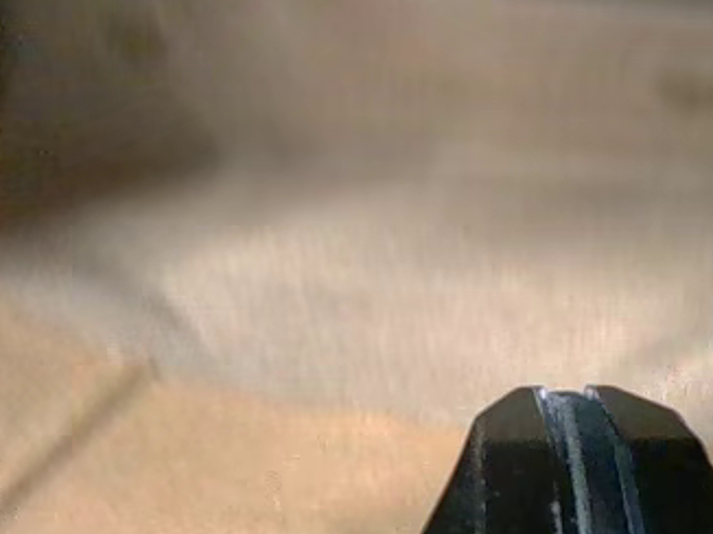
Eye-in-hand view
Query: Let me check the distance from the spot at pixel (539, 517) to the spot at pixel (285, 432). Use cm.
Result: Around 5.1cm.
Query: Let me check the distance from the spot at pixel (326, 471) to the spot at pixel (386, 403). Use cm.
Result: Around 1.6cm.
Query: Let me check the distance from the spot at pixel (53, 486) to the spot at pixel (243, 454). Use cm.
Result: Around 2.1cm.
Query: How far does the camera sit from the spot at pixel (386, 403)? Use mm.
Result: It's 119mm away.
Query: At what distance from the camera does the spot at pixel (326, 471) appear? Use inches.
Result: The spot at pixel (326, 471) sits about 4.2in away.
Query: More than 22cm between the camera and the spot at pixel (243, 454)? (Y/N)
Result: N
